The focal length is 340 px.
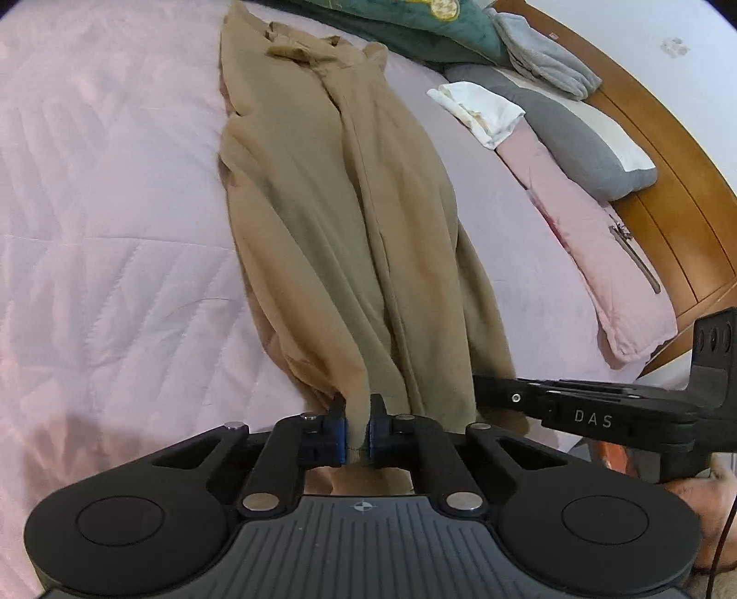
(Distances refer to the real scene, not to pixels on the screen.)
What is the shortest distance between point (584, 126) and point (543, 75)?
264 mm

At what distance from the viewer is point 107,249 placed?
11.4 centimetres

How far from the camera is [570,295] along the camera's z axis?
38.8cm

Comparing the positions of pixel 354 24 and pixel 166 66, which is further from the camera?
pixel 354 24

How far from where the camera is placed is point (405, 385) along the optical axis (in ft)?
0.543

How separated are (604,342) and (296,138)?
0.461 m

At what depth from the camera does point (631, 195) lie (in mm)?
684

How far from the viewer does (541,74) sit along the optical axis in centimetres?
69.5

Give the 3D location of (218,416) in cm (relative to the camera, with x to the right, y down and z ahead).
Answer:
(-5.7, 4.0, 12.3)

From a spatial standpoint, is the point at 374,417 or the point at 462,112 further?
the point at 462,112

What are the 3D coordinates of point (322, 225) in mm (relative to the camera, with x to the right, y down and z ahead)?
(-22, -48, 178)

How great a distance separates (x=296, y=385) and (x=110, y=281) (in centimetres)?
9.1

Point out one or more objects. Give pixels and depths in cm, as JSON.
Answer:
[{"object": "pink quilted bedspread", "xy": [106, 193], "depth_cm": 12.3}, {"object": "tan trousers", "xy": [350, 215], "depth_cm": 21.0}, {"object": "green blanket", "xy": [415, 27], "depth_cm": 59.8}, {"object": "white cloth", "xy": [479, 111], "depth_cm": 57.1}, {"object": "grey pillow", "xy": [575, 134], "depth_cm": 57.7}]

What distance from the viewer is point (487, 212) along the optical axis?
14.24 inches

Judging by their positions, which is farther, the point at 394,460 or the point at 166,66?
the point at 166,66

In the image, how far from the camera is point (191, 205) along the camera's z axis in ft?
0.493

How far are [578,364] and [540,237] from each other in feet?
0.653

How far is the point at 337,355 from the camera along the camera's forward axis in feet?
0.446
